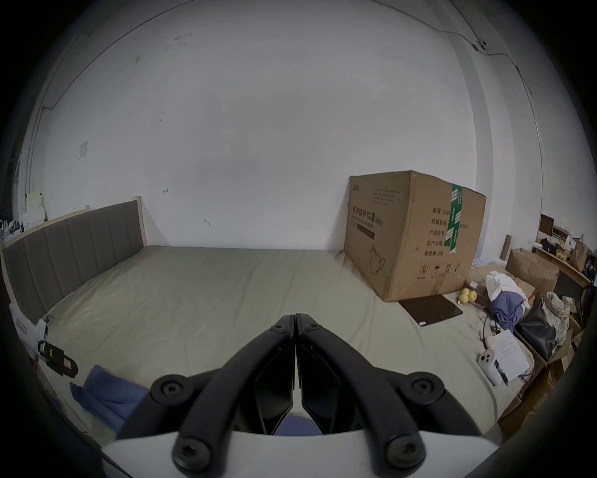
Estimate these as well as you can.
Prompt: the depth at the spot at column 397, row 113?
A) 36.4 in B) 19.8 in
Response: A)

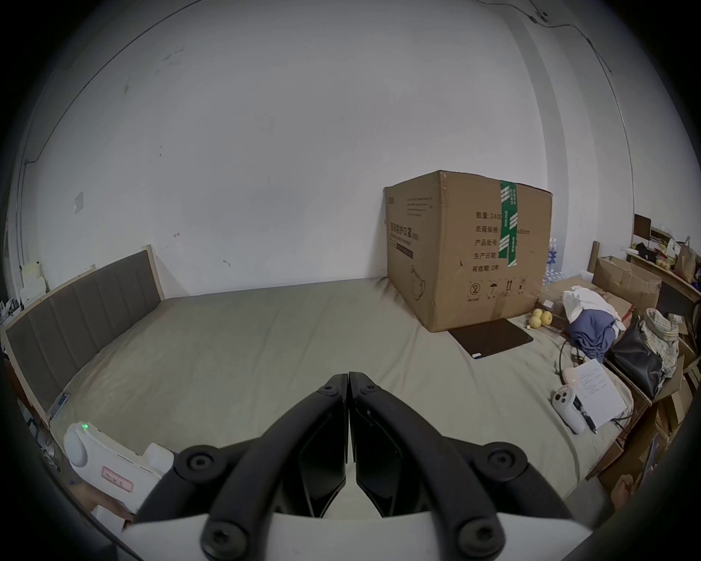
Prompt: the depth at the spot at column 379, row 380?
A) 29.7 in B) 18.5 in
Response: B)

